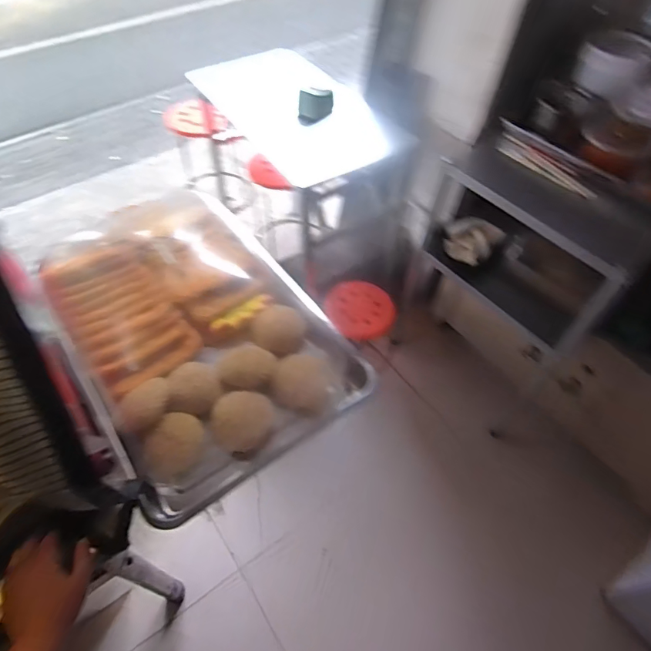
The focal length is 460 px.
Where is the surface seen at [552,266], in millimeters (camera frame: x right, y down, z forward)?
(616, -161, 1279)

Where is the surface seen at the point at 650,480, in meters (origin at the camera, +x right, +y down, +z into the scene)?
(0.838, 0.399, 1.247)

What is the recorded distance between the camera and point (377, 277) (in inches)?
63.56

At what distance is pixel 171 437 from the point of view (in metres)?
0.672

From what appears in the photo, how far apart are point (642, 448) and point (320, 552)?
0.946 meters

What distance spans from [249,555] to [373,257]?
1.031 metres

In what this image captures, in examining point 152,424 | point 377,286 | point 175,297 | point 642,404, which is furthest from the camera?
point 377,286

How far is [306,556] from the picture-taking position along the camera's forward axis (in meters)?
1.429

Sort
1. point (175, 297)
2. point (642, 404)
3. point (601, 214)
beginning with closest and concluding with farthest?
point (175, 297) < point (601, 214) < point (642, 404)

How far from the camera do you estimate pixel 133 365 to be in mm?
715

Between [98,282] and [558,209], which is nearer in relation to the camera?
[98,282]

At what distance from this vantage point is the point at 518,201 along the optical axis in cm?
128.7

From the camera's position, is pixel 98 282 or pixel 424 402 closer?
pixel 98 282

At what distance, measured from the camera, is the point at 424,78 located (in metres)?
1.290

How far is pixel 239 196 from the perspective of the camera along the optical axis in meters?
2.417

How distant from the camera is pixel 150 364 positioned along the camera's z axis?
737 mm

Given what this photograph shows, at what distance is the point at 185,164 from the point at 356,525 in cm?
192.7

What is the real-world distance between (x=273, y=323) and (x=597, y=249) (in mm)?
873

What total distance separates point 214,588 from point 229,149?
70.98 inches

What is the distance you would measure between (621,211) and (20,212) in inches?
103.92

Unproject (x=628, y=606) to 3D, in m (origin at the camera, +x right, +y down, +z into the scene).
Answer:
(0.767, 0.714, 1.231)

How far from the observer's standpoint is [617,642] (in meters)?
1.215
